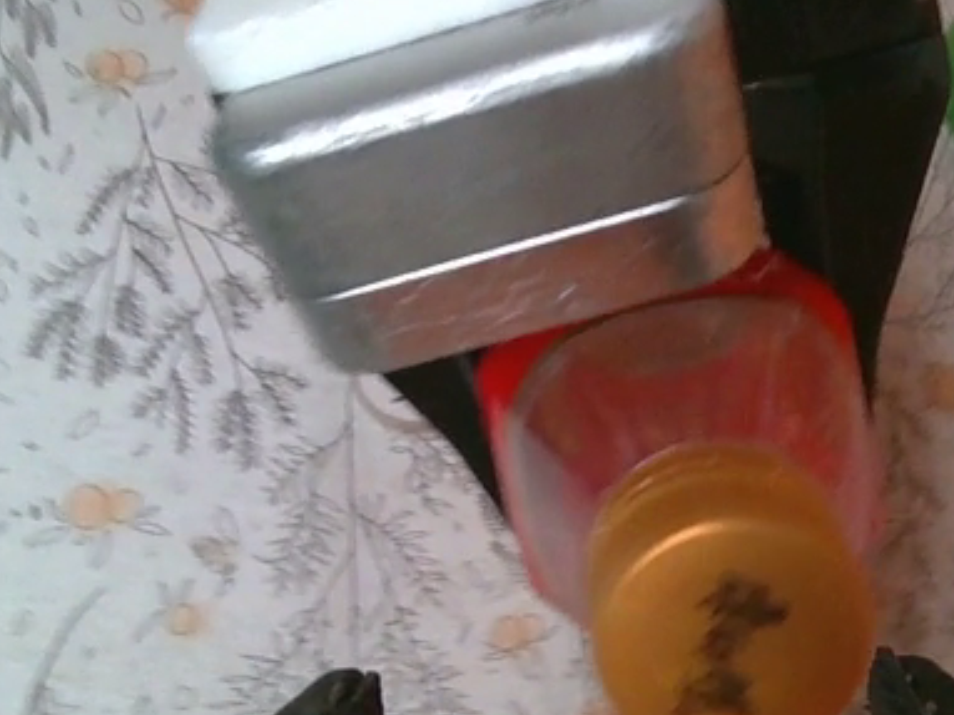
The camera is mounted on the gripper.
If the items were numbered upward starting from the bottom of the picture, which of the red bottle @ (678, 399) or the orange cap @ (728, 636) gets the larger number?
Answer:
the red bottle
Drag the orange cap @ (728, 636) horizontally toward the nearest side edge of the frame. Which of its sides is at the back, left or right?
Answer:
left
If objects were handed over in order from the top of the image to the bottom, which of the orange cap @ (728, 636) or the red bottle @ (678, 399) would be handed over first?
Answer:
the red bottle
